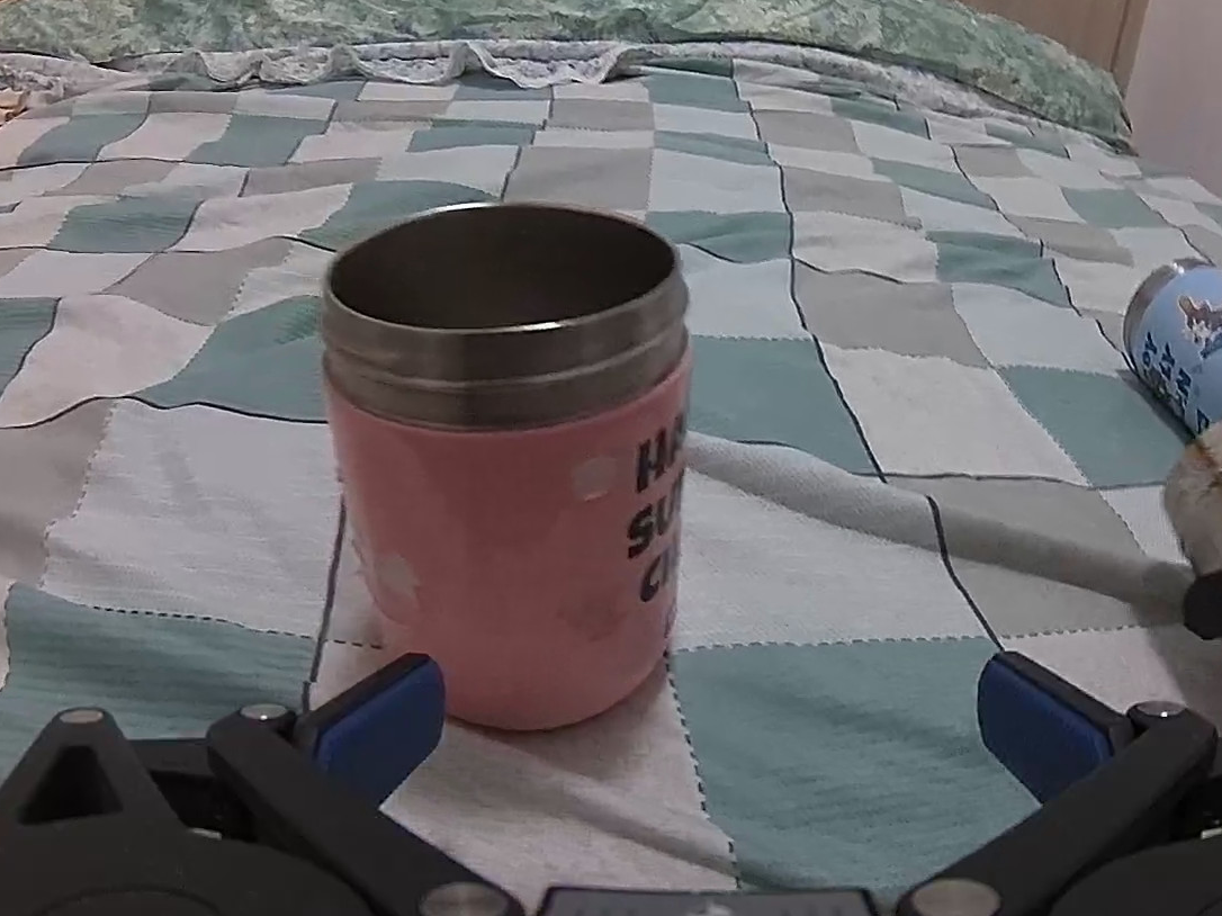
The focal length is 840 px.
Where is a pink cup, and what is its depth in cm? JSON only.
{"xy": [510, 468], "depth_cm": 15.3}
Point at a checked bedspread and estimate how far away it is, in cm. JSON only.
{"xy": [830, 401], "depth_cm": 35.9}
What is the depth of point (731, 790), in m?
0.194
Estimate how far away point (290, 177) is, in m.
0.528
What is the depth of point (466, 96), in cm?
75.2
